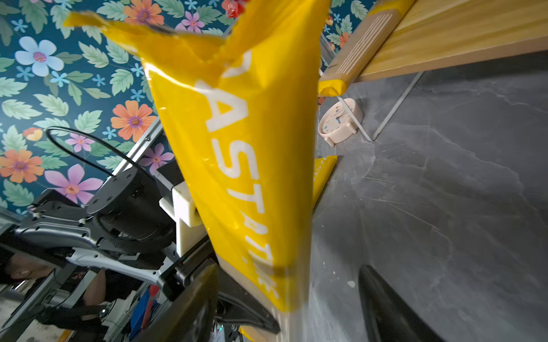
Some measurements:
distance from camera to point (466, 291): 0.201 meters
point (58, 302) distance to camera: 0.624 meters
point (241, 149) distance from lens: 0.059 meters
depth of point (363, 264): 0.300 meters
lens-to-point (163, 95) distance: 0.062 meters
